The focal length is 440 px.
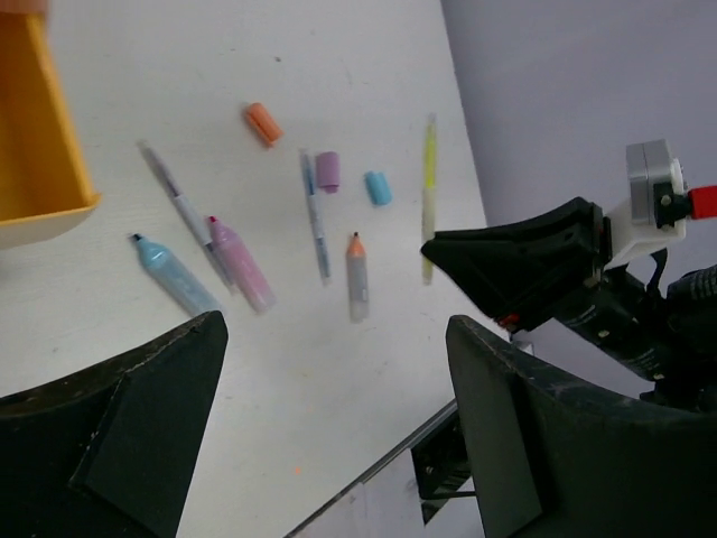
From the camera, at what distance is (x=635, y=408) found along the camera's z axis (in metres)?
0.069

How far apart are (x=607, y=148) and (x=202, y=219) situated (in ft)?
2.031

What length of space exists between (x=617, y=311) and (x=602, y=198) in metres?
0.469

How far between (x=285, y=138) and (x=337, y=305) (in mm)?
195

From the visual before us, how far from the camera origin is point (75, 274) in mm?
326

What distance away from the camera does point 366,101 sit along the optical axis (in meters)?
0.578

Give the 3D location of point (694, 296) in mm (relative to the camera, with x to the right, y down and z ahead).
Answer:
(228, 15, 288)

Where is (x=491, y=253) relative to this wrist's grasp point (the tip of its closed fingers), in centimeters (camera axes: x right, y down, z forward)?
(11.2, -3.1, 18.3)

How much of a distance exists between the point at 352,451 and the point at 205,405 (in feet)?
1.352

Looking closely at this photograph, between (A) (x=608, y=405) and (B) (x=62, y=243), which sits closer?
(A) (x=608, y=405)

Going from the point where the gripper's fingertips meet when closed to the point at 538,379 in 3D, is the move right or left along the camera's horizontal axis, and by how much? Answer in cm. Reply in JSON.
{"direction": "right", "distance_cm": 4.3}

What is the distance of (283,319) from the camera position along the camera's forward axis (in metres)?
0.456

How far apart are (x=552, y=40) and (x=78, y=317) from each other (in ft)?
2.480

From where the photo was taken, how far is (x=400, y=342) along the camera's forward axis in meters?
0.583

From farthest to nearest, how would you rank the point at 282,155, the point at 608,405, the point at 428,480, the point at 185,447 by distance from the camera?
the point at 428,480, the point at 282,155, the point at 185,447, the point at 608,405

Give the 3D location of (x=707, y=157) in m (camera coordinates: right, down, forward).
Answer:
(0.494, -0.160, 0.602)

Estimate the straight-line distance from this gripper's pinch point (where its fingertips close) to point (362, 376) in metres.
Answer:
0.396

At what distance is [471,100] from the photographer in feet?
2.625

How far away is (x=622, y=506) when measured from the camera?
0.057 m

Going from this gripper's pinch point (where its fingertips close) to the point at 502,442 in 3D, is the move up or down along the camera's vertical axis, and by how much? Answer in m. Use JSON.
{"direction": "down", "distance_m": 0.020}

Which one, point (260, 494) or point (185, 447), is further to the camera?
point (260, 494)

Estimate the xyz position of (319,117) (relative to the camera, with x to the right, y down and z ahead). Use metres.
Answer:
(-0.036, -0.184, 0.517)

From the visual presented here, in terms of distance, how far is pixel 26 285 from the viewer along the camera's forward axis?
0.304 meters

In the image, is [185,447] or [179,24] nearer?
[185,447]

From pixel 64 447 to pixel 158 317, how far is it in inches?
12.59

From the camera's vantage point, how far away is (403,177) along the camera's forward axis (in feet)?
2.036

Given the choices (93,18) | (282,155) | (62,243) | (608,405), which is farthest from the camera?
(282,155)
